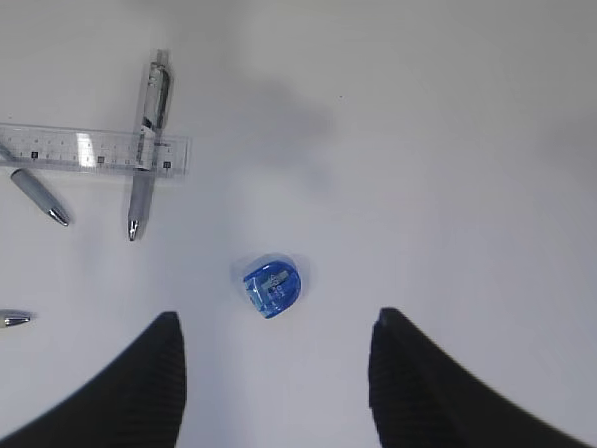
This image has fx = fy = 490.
the blue sharpener located at column 271, row 287 along-axis offset from the jaw tips: 210 mm.
